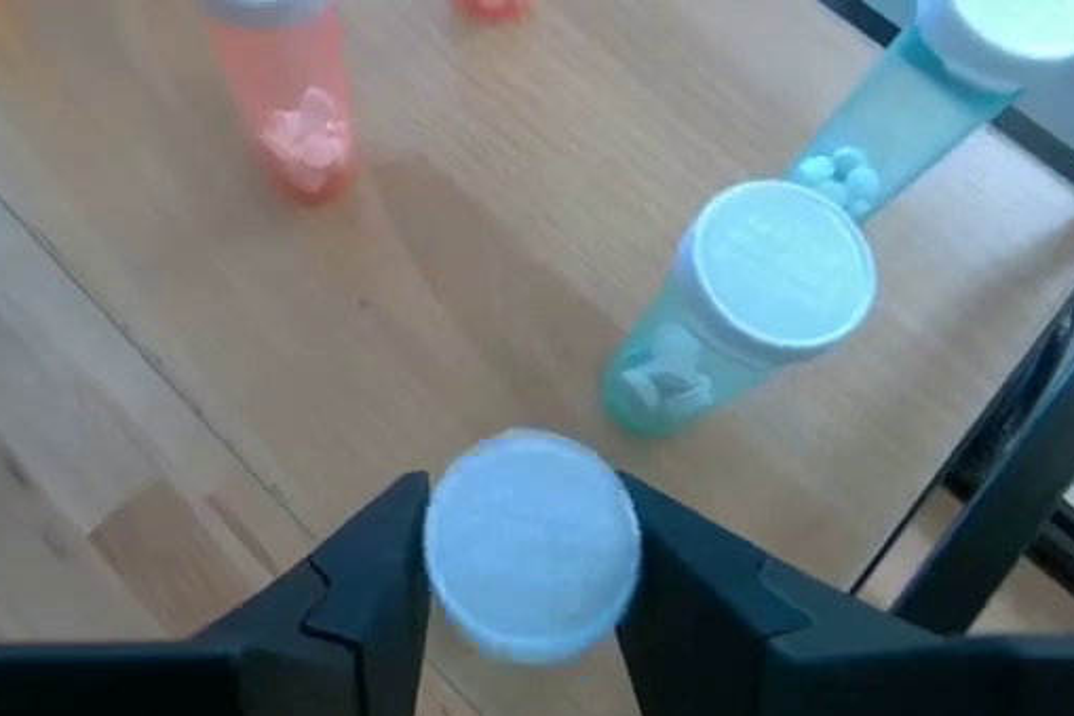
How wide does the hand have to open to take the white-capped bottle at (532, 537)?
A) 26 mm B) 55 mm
A) 26 mm
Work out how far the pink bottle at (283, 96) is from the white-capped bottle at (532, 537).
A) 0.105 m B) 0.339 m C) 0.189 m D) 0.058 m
A) 0.105 m
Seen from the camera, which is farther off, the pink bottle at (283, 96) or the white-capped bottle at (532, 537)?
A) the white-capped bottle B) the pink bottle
B) the pink bottle
